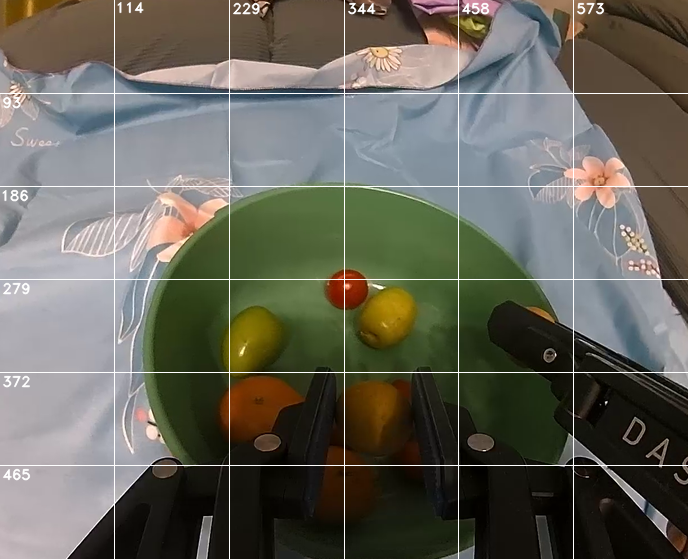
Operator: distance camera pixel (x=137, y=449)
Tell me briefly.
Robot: Around 0.147 metres.
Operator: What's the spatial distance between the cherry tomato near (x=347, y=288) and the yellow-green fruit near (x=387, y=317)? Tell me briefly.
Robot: About 0.039 metres, straight-line.
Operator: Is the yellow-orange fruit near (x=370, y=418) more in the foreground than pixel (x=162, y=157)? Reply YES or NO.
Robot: YES
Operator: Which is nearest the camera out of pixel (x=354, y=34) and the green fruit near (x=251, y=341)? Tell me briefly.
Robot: The green fruit near (x=251, y=341), I think.
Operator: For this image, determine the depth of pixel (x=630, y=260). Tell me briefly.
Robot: Somewhere near 0.357 metres.
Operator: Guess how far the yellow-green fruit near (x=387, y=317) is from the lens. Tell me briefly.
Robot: Around 0.211 metres.
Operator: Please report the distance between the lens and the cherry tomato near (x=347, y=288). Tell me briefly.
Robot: 0.236 metres, roughly.
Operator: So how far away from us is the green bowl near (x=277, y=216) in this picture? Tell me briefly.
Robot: Looks like 0.206 metres.
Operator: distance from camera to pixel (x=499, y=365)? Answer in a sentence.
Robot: It's about 0.199 metres away.
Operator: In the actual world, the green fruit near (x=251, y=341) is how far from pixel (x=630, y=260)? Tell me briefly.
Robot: Looks like 0.477 metres.
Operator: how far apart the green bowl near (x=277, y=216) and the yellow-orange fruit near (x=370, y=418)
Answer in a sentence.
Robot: They're about 0.138 metres apart.
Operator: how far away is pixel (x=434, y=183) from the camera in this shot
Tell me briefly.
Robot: Close to 0.401 metres.
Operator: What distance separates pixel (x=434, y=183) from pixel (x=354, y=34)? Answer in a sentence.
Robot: That's roughly 0.300 metres.
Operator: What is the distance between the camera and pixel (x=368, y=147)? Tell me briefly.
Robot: Approximately 0.404 metres.
